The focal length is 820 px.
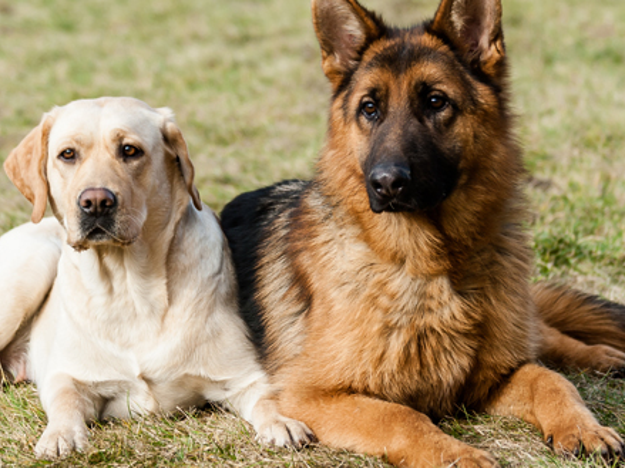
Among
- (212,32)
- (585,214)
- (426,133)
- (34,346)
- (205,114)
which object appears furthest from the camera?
(212,32)

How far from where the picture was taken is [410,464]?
337 cm

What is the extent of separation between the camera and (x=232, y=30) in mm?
13605

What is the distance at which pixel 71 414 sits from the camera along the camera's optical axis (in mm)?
3736

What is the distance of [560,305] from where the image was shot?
493 centimetres

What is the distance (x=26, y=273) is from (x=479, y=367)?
2.54 meters

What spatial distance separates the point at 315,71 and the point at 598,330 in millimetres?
7870

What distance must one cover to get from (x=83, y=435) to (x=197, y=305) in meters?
0.85

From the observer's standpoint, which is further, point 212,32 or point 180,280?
point 212,32

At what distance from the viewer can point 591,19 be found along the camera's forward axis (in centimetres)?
1318

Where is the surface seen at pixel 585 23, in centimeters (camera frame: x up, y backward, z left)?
(335, -1306, -435)

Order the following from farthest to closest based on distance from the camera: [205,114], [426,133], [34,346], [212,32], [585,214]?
1. [212,32]
2. [205,114]
3. [585,214]
4. [34,346]
5. [426,133]

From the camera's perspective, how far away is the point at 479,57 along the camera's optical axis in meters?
3.94

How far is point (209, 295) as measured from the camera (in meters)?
4.18

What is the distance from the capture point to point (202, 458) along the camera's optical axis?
3.60 meters

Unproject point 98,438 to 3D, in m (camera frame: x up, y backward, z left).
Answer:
(-0.93, -3.70, 0.97)

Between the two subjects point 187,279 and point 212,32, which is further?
point 212,32

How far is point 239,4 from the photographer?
14.9 m

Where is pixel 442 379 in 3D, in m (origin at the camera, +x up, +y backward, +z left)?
(-0.68, -3.82, -0.60)

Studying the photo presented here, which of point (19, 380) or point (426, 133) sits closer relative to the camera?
point (426, 133)

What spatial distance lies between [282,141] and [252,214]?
4.48 metres

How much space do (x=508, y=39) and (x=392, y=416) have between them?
10.2 meters

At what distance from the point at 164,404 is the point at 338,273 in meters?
1.09
